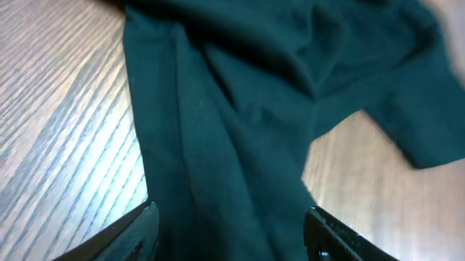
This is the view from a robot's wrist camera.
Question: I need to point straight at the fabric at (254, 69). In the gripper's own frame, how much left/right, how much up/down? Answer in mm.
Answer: 20 millimeters to the right, 28 millimeters up

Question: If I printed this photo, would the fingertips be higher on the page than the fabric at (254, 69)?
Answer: no

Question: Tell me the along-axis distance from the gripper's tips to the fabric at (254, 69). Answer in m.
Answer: 0.143 meters

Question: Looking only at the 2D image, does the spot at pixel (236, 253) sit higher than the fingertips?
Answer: no

